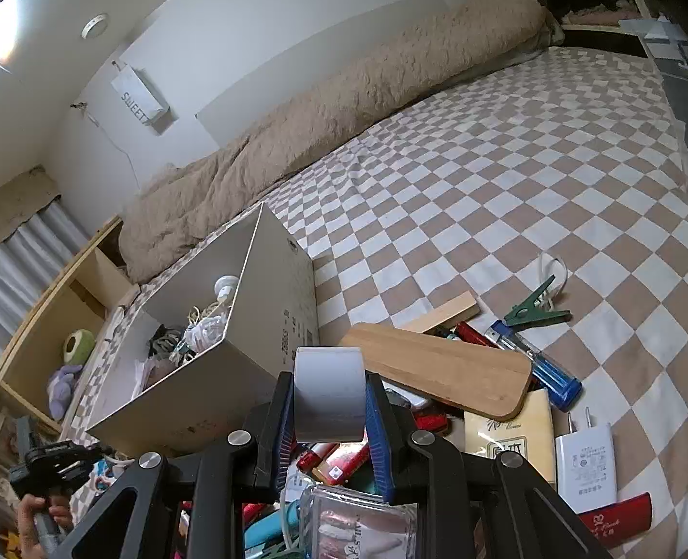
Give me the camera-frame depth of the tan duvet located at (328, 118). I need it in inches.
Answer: Approximately 31.4 inches.
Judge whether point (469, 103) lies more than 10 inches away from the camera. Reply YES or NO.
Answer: YES
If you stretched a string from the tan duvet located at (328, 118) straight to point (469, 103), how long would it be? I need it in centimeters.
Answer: Roughly 40.9 centimeters in a straight line.
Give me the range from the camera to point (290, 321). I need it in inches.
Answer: I'd say 10.5 inches.
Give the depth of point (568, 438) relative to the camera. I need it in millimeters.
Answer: Around 107 millimeters.
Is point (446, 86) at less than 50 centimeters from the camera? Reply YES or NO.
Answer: NO
